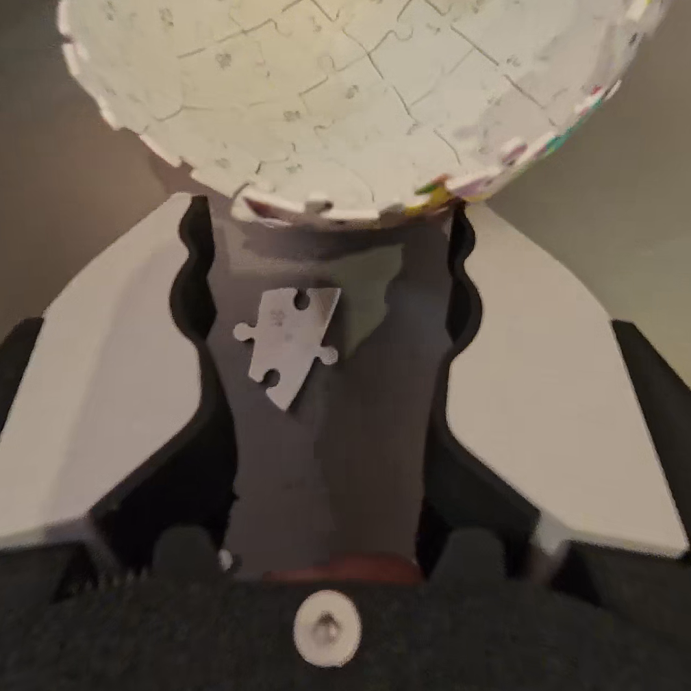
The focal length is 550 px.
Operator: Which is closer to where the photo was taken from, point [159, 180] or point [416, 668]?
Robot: point [416, 668]
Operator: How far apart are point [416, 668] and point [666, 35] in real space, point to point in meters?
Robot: 0.188
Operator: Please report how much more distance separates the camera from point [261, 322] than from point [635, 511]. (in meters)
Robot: 0.108
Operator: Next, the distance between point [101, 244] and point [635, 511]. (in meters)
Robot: 0.181
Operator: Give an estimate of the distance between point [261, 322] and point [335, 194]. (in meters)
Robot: 0.068
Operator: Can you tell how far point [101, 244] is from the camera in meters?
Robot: 0.192
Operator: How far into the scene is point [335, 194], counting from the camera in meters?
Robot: 0.118
